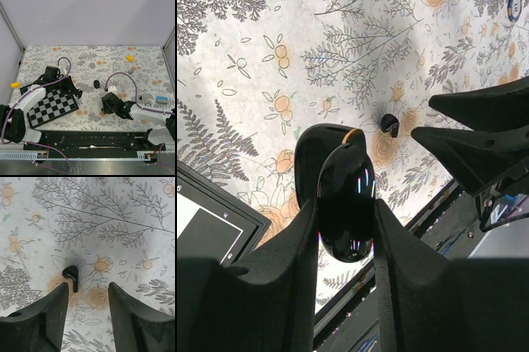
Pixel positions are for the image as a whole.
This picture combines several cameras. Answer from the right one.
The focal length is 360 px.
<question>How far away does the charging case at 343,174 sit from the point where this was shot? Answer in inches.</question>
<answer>The camera is 5.1 in from the charging case at 343,174.</answer>
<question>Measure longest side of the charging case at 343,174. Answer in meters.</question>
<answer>I'd say 0.047 m.</answer>
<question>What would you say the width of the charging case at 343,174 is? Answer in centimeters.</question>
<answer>2.2 cm, roughly.</answer>
